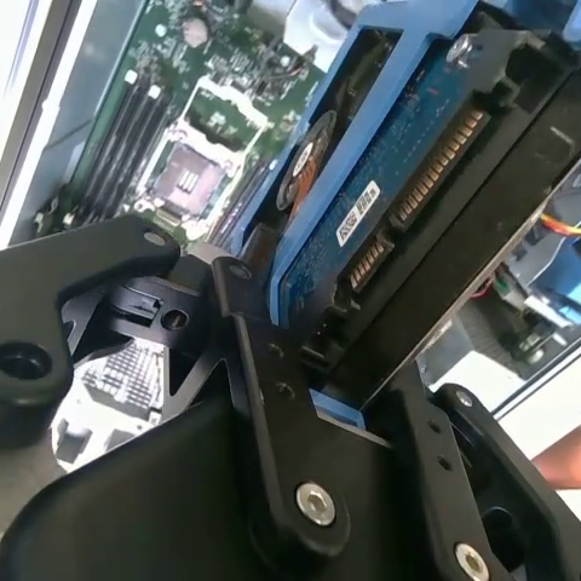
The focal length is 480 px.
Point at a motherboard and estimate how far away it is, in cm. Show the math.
Pixel: (207, 97)
Edge pixels: (103, 102), (247, 176)
Size in pixels = sqrt((247 - 103)^2 + (176 - 102)^2) = 162 px
Physical size: about 13.8 cm
Depth = focal length * physical size / size in pixels = 480 * 13.8 / 162 = 40.9 cm
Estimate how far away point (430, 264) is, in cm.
8.9
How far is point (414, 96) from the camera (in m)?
0.099
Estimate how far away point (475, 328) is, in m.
0.406
